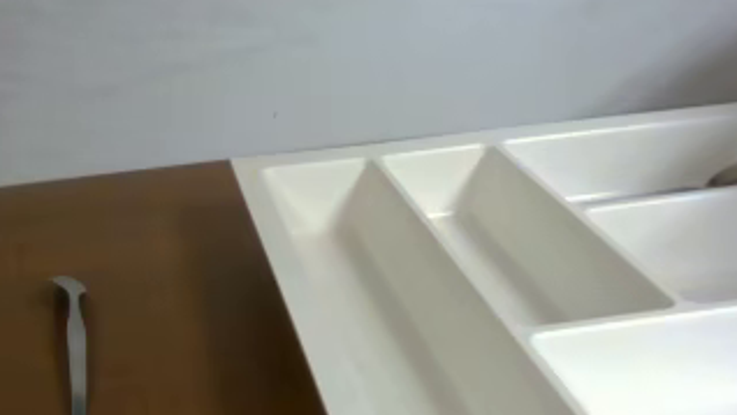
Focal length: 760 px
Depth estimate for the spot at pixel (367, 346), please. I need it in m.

The camera is 0.407 meters from the spot at pixel (367, 346).

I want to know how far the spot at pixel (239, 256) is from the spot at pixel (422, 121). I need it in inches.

Around 9.7 inches.

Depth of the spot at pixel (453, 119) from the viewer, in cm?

It's roughly 67.6 centimeters from the lens.

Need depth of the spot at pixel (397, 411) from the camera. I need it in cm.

Close to 36.3 centimeters.

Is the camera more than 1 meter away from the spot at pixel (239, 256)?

No.

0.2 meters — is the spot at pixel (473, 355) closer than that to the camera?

No.

